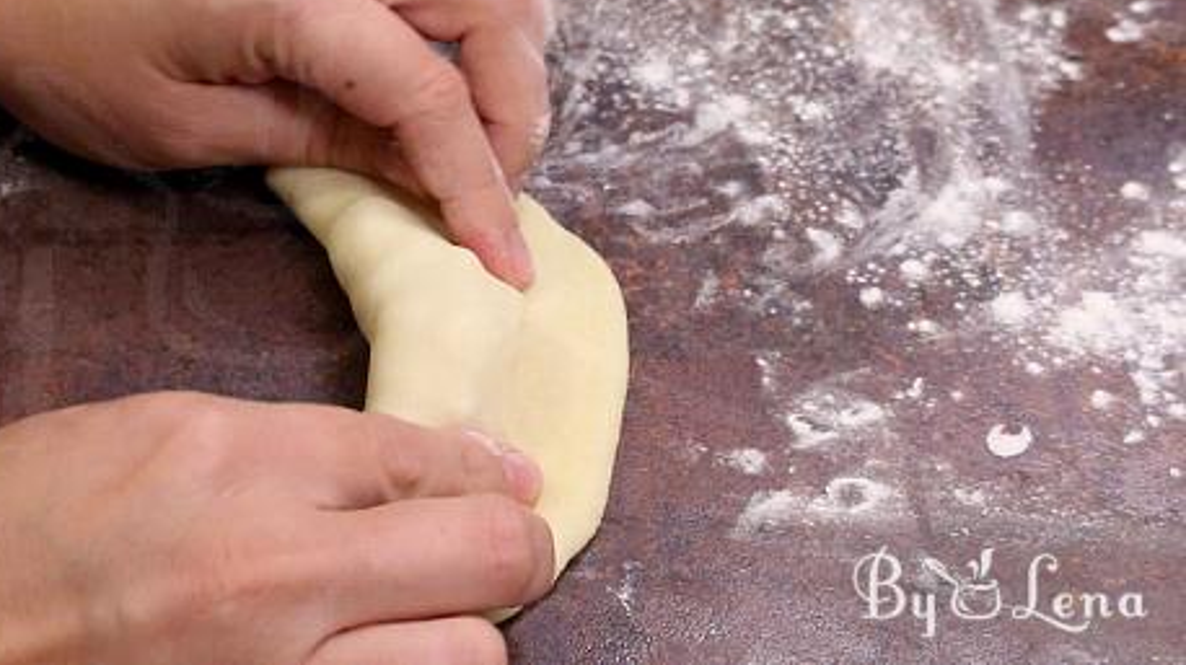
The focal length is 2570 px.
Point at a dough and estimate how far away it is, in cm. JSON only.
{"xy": [482, 335], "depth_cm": 68.6}
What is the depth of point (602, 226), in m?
0.741
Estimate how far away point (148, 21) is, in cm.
69.6
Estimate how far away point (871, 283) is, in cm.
72.7
